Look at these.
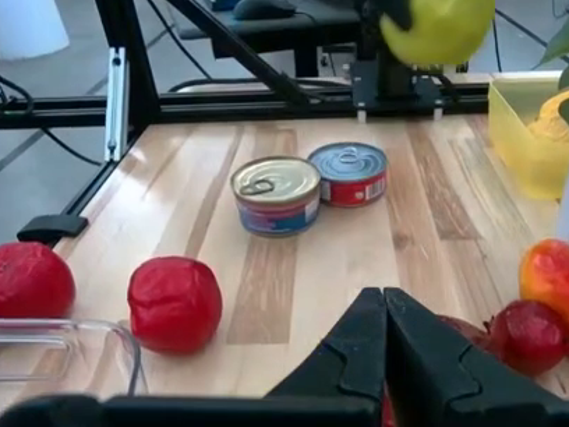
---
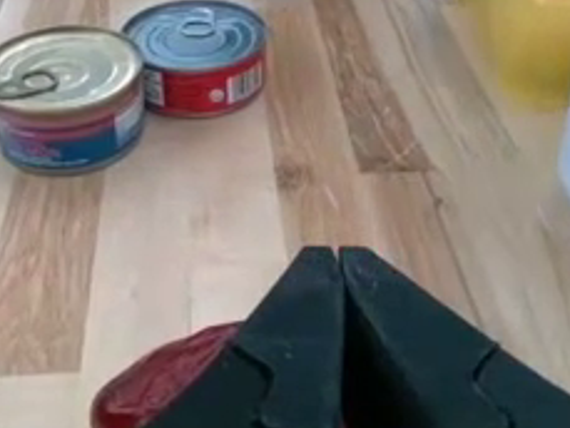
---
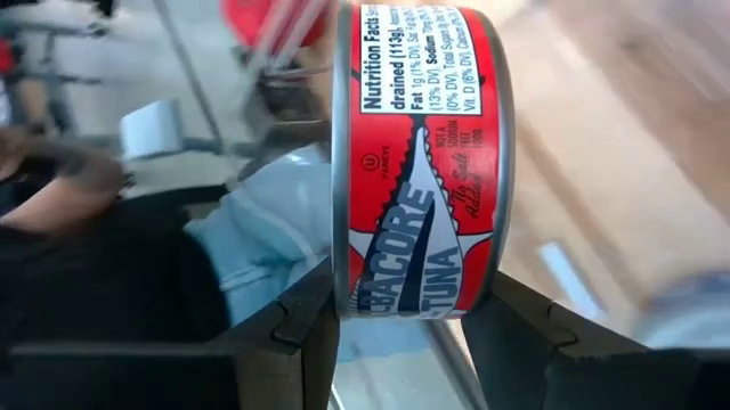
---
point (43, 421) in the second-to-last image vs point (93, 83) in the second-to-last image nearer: point (43, 421) in the second-to-last image
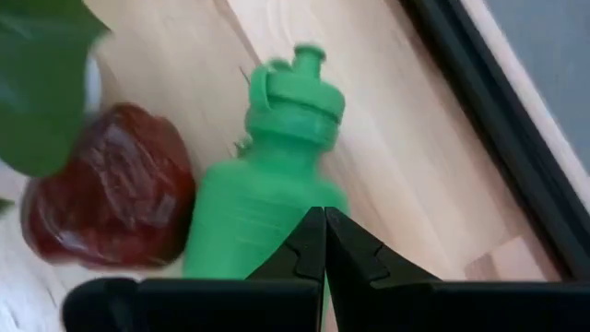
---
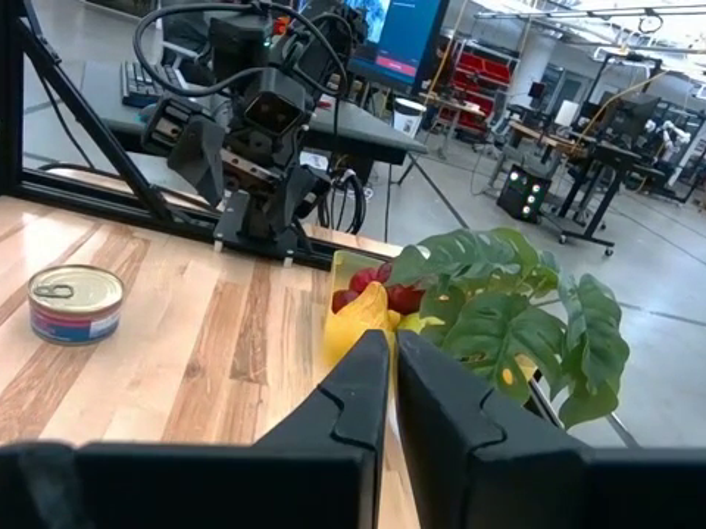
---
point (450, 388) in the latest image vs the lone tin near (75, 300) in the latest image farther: the lone tin near (75, 300) in the latest image
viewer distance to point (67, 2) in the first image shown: 161.8 inches
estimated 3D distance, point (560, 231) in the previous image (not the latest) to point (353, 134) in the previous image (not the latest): 5.1 inches
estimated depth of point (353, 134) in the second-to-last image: 7.4 inches
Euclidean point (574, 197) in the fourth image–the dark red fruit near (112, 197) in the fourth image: 9.7 inches
